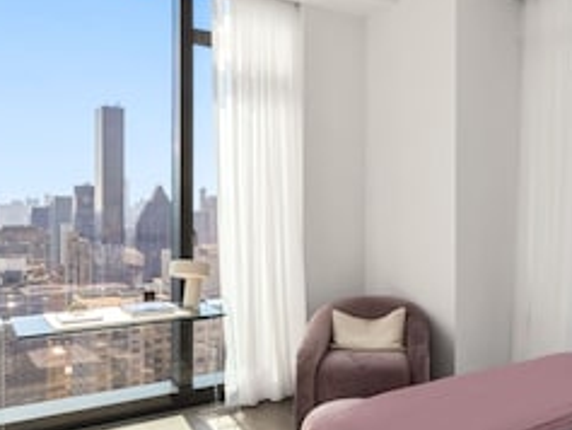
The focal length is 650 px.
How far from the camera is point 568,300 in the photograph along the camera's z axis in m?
3.56

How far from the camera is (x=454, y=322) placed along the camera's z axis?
3.78m

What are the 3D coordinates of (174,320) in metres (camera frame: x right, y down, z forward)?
(-0.57, 0.59, 3.81)

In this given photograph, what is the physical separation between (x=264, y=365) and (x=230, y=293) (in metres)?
0.53

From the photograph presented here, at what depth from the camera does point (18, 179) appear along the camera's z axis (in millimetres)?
3988

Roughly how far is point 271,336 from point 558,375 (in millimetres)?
2212

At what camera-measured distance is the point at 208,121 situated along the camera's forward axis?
4.36 meters

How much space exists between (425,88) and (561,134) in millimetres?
909

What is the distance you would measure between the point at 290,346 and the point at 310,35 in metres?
2.14

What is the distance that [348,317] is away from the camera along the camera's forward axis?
3973 millimetres

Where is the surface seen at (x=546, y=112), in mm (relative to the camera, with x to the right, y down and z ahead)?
(1619, -637, 3750)

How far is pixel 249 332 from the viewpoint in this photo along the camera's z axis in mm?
4290

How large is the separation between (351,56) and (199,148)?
129 centimetres

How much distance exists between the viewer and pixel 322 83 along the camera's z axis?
4.62 metres

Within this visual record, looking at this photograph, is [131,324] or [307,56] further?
[307,56]

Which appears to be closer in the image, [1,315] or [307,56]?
[1,315]

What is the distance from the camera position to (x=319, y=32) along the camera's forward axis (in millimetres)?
4604

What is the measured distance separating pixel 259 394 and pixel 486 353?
4.91 feet

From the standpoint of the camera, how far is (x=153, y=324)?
398 centimetres

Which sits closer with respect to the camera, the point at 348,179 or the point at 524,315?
the point at 524,315

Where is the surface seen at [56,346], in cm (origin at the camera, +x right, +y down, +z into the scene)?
(-120, 73, 393)
